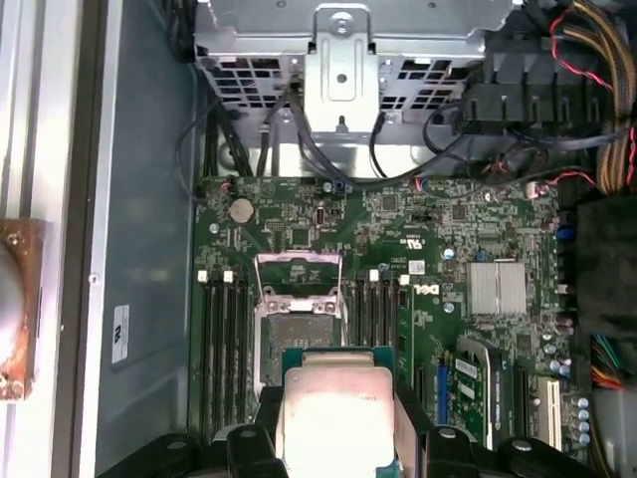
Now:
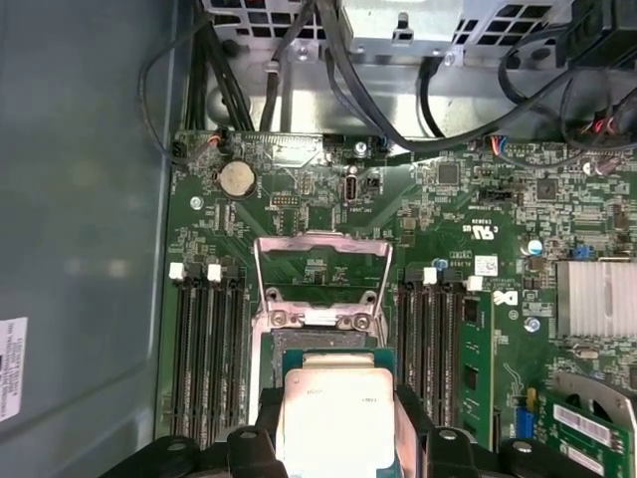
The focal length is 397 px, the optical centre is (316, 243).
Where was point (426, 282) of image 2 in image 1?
[371, 279]
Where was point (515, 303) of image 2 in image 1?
[437, 293]
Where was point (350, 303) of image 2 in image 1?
[321, 295]
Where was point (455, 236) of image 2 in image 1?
[394, 247]
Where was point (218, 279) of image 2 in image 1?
[230, 281]
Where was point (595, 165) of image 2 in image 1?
[493, 194]
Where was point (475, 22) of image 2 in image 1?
[404, 98]
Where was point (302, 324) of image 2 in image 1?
[288, 310]
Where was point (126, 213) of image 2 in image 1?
[171, 239]
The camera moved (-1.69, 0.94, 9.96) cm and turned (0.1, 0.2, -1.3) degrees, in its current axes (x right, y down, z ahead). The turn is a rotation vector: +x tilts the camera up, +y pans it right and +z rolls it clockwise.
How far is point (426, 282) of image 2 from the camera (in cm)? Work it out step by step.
In image 1: (371, 279)
Lens distortion: small
Without the rotation = (371, 279) rotated by (-0.1, -0.2, 1.3) degrees = (369, 281)
Parallax in x = 369 - 426 = -57 px
Pixels from centre = 369 - 316 = 53 px
Depth = (focal length * move right - pixels from centre * move ahead) / parallax = (397 * (-1.69) - 53 * 9.96) / (-57) = (-670.93 - 527.88) / (-57) = -1198.81 / (-57) = 21.0 cm
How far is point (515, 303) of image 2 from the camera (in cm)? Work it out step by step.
In image 1: (437, 293)
Lens distortion: small
Without the rotation = (437, 293) rotated by (-0.1, -0.2, 1.3) degrees = (434, 296)
Parallax in x = 434 - 515 = -81 px
Pixels from centre = 434 - 316 = 118 px
Depth = (focal length * move right - pixels from centre * move ahead) / parallax = (397 * (-1.69) - 118 * 9.96) / (-81) = (-670.93 - 1175.28) / (-81) = -1846.21 / (-81) = 22.8 cm
